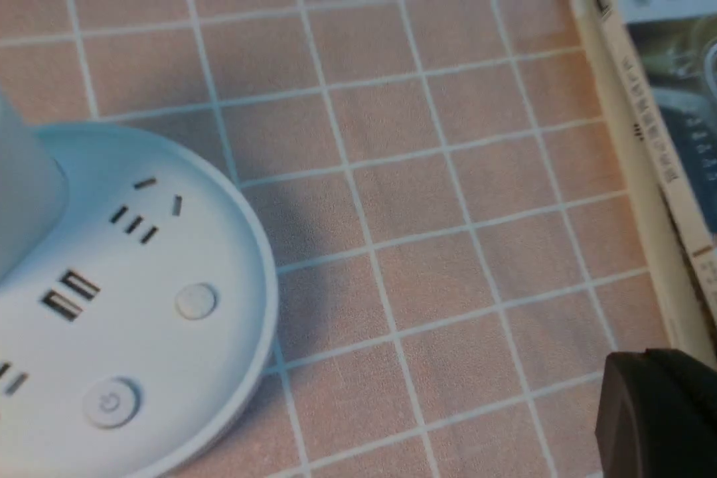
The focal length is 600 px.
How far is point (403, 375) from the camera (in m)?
0.230
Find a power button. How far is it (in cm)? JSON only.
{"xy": [110, 401], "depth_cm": 17.7}
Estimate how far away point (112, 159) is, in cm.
19.5
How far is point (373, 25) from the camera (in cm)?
26.1
